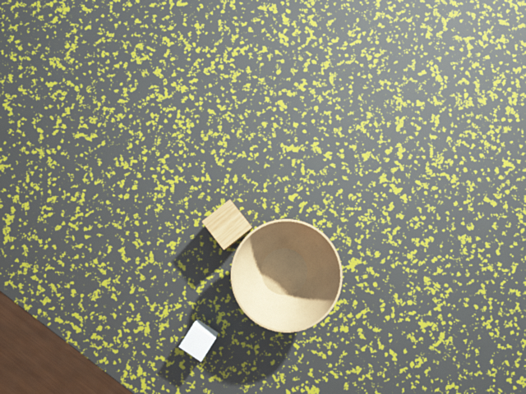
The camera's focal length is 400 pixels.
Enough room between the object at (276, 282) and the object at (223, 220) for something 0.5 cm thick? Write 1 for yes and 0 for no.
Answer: 1
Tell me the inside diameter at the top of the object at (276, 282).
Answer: roughly 13.4 cm
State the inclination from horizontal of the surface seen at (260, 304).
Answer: roughly 57°
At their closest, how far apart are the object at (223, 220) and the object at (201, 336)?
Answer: roughly 10.4 cm
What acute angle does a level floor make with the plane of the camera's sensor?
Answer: roughly 7°
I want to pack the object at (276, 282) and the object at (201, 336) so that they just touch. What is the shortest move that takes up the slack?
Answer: roughly 6.0 cm
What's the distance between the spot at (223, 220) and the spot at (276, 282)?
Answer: roughly 11.6 cm
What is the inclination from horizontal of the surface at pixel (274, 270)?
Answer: roughly 0°
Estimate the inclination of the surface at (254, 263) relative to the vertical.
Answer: roughly 38°
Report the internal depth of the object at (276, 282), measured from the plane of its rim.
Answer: roughly 5.7 cm
